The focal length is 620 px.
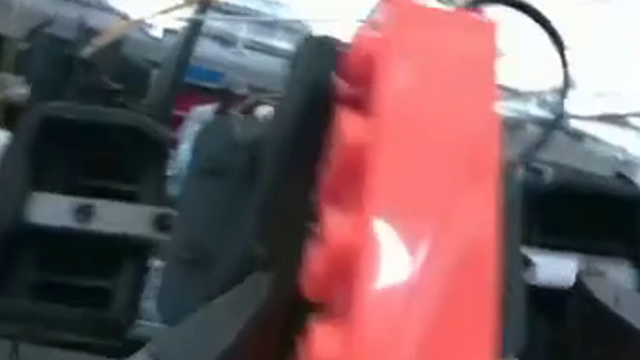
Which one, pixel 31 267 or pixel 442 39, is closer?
pixel 442 39

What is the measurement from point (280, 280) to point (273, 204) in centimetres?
1.4

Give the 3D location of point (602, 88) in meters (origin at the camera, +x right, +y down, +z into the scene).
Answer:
(2.174, -0.702, 4.575)

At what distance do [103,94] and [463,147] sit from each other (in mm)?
1042

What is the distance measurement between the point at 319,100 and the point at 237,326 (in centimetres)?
4.3

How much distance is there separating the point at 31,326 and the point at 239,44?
13.990 feet

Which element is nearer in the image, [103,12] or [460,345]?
[460,345]

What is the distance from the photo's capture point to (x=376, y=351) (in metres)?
0.086

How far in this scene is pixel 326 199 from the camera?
10.2cm

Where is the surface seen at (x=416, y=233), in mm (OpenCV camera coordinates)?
(14, 8, 90)

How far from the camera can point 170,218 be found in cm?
17.5

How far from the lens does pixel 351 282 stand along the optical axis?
8.9 centimetres

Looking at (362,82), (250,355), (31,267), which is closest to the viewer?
(250,355)

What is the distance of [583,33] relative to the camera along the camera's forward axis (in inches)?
185.95

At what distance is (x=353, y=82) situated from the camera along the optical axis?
10.6cm

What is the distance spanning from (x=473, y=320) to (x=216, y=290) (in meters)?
0.071

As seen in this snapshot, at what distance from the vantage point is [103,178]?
0.624 ft

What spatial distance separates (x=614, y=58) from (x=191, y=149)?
4.996 m

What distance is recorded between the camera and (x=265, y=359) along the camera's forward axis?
0.089m

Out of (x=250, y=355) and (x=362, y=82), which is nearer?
(x=250, y=355)

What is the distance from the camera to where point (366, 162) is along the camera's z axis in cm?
9.3

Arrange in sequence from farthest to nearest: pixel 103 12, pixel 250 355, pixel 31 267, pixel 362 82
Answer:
1. pixel 103 12
2. pixel 31 267
3. pixel 362 82
4. pixel 250 355

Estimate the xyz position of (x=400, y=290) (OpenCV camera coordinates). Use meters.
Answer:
(0.012, 0.016, 0.088)
